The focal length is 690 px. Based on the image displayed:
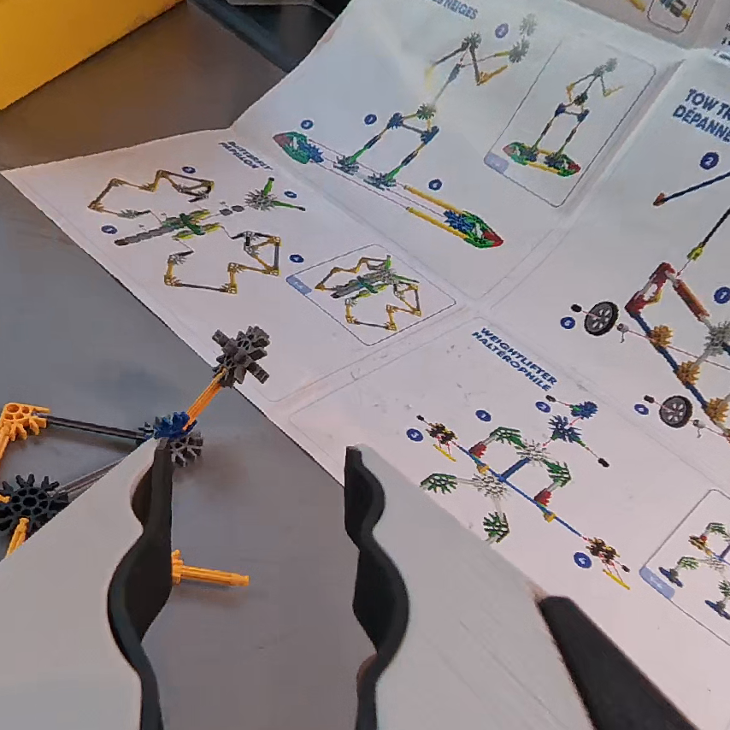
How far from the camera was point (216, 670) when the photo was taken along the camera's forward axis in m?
0.175

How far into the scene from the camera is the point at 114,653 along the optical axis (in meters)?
0.075

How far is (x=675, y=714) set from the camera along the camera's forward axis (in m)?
0.076

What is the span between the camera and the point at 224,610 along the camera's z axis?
0.191 meters

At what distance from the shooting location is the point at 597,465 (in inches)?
11.85

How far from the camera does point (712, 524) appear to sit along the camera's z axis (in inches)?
11.58

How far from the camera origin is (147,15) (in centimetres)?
51.5

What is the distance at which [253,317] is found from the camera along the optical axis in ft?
1.004

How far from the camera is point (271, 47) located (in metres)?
0.551
